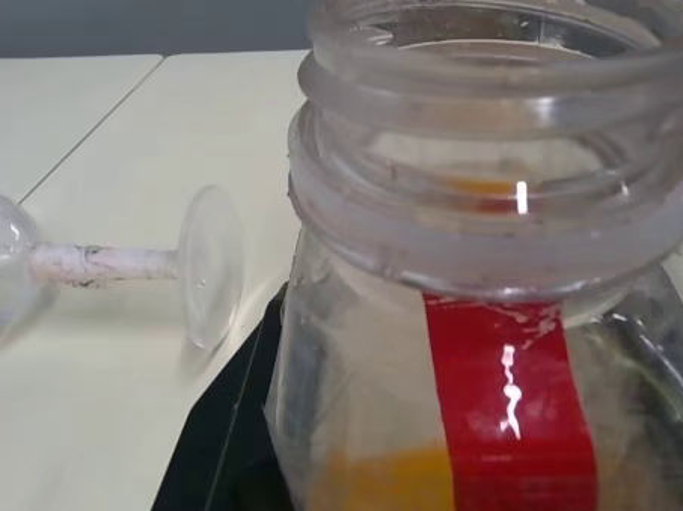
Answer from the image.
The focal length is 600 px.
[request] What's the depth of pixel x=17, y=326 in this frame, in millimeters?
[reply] 289 mm
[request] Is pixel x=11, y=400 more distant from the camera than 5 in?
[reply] yes
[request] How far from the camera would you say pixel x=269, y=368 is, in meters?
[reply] 0.073 m
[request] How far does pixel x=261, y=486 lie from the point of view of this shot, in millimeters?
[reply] 64 mm
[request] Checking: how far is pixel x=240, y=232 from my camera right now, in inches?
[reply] 12.9 in
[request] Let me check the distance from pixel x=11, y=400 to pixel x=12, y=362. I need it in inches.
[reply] 0.9 in
